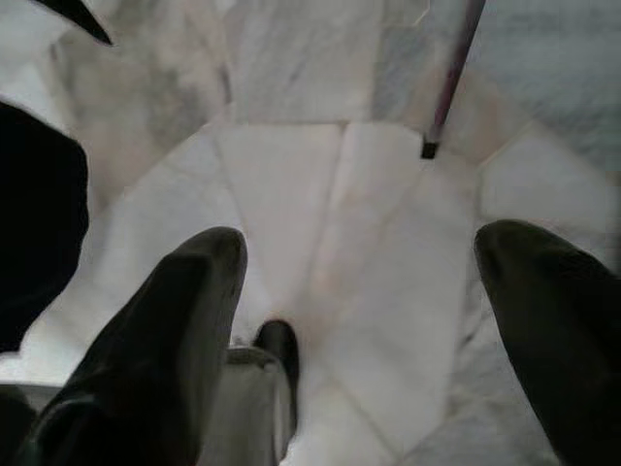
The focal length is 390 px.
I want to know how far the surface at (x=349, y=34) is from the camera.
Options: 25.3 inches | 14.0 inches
25.3 inches

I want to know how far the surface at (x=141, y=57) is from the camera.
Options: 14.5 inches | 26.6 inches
26.6 inches

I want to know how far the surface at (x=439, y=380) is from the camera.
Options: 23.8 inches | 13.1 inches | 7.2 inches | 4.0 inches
23.8 inches

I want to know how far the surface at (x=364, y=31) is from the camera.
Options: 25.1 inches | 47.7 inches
25.1 inches

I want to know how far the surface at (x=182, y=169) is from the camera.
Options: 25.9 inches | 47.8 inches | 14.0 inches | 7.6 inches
25.9 inches

